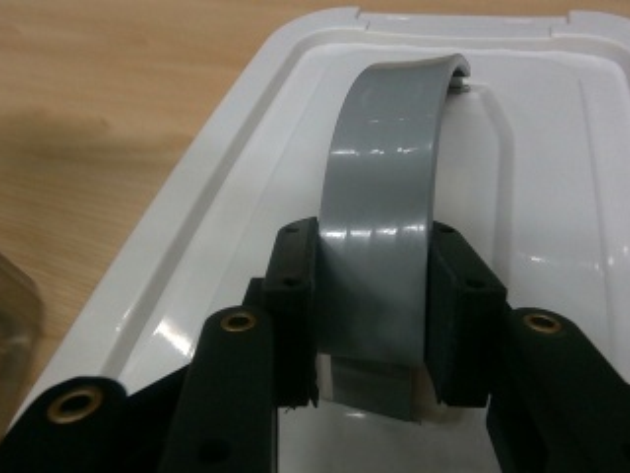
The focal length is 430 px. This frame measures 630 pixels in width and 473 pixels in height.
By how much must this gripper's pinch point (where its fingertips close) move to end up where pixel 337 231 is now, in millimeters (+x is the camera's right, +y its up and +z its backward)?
(-6, 8, 19)

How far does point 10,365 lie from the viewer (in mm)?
146

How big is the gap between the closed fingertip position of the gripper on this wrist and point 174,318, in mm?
68

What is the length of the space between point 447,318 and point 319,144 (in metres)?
0.116

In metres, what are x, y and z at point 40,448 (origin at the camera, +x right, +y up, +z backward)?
(-0.032, -0.024, -0.049)

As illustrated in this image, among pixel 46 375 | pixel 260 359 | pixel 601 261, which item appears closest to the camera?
pixel 260 359

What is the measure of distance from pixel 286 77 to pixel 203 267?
104mm

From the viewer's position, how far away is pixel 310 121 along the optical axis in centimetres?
18.7

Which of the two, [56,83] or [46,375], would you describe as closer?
[46,375]

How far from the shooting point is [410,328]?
8.8cm

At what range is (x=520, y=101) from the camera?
0.579 ft

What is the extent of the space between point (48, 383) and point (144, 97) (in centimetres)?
14.9

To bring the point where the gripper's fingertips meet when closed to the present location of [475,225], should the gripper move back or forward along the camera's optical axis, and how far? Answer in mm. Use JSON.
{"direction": "forward", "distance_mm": 30}

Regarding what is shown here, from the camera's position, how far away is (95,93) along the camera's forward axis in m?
0.219

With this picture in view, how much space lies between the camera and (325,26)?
22.0 cm

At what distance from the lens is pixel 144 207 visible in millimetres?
175

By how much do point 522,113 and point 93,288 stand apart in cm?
18.1

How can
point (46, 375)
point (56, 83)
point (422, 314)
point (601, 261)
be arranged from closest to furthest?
1. point (422, 314)
2. point (46, 375)
3. point (601, 261)
4. point (56, 83)

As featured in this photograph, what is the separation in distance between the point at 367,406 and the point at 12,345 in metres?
0.128

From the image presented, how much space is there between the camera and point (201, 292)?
5.77 inches

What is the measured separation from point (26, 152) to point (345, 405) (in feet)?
0.632

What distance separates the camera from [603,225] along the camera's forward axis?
0.466 ft

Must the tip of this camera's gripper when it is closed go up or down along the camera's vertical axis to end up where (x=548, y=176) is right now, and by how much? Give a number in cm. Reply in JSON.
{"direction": "up", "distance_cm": 2.9}

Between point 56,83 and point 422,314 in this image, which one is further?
point 56,83

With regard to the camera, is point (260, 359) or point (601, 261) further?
point (601, 261)

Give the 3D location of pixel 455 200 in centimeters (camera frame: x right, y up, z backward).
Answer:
(5.1, 1.3, -15.5)

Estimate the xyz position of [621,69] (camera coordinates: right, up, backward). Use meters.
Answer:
(0.130, 0.070, -0.177)
